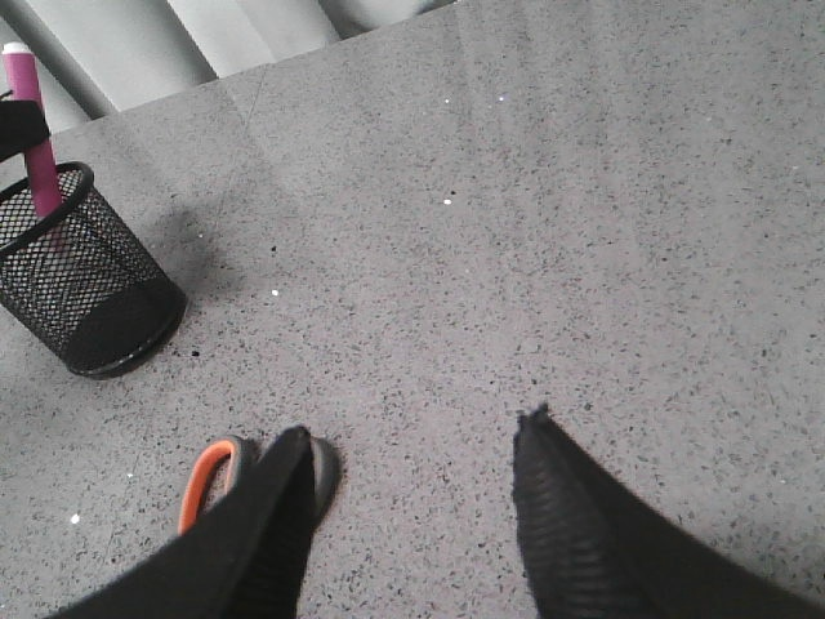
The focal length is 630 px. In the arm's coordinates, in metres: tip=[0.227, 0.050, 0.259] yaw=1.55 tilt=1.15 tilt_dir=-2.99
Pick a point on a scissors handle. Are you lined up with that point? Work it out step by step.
Scissors handle: at (233, 448)
Spot straight below the gripper: below the picture
Gap right in the picture ~ -0.145 m
Gap up in the picture ~ 0.104 m
Picture right, in the arm's axes = (cos(yaw), sin(yaw)) = (cos(1.55), sin(1.55)) = (0.021, 1.000)
Picture up, in the arm's axes = (-sin(yaw), cos(yaw)) = (-1.000, 0.021)
Move = gap right * picture right + gap up * picture up = -0.145 * (0.021, 1.000) + 0.104 * (-1.000, 0.021) = (-0.107, -0.143) m
Goal = tip + move = (0.227, 0.050) + (-0.107, -0.143) = (0.120, -0.093) m
Length of the move = sqrt((-0.107)**2 + (-0.143)**2) = 0.179 m
Lined up (within 0.02 m)? 0.179 >= 0.02, so no
